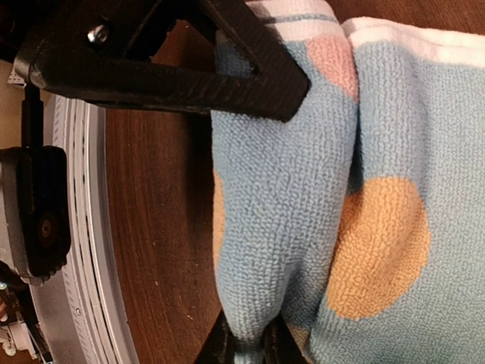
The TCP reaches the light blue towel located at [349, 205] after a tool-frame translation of 31 mm to the right, 48 mm up and 6 mm forward.
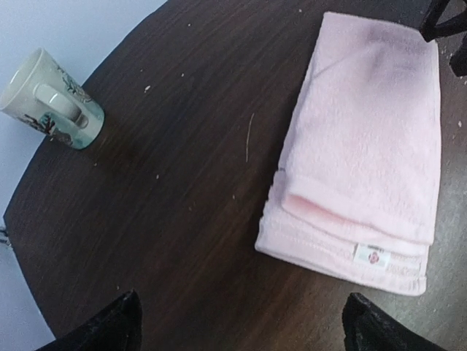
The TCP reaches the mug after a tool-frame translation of 209 mm to the left, 91 mm up and 142 mm forward.
